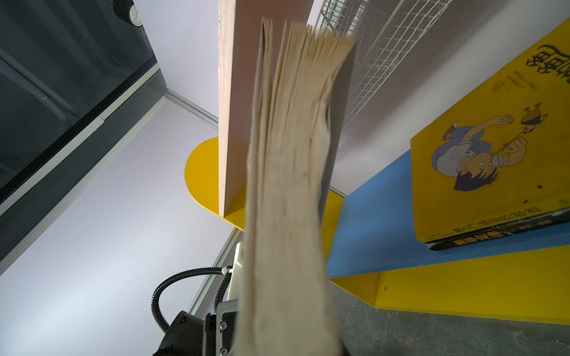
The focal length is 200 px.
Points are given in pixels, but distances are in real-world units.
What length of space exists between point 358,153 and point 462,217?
50.0 cm

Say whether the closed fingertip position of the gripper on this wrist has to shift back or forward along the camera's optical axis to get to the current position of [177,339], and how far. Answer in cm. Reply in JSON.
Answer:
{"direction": "back", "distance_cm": 3.4}

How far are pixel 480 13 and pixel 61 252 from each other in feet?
3.869

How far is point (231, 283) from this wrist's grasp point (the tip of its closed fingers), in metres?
0.191

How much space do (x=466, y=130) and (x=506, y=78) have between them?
5.3 centimetres

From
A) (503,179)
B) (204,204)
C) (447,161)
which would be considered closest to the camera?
(503,179)

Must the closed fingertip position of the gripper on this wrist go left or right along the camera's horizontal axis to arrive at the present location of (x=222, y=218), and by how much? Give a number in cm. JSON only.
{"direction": "left", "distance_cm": 14.3}

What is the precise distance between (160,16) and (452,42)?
73.5 cm

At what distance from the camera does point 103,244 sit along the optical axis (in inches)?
26.81

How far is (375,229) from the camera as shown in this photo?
34.5 centimetres

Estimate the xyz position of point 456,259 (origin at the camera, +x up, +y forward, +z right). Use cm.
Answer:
(-8.4, 20.2, 17.0)

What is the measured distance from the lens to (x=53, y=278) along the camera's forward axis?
2.043 feet

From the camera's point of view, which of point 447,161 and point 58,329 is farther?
point 58,329

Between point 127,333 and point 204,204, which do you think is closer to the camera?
point 204,204

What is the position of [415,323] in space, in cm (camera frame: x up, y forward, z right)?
(-25.3, 35.4, 22.6)

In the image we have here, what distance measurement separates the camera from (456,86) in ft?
1.269

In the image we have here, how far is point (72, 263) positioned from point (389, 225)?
940mm

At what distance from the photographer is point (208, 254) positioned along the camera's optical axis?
2.412ft

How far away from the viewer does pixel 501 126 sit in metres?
0.176

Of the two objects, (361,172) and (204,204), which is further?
(361,172)

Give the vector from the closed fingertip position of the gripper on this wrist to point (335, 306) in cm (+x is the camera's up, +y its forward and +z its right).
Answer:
(-31.8, 48.7, 13.9)

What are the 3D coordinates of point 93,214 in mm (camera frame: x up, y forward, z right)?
(-143, 706, -690)

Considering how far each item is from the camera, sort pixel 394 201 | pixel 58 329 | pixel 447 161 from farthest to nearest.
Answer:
pixel 58 329, pixel 394 201, pixel 447 161

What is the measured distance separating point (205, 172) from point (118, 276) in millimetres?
525

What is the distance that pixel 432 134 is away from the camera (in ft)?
0.818

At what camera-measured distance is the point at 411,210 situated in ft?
0.928

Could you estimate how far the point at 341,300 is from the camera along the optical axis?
591 mm
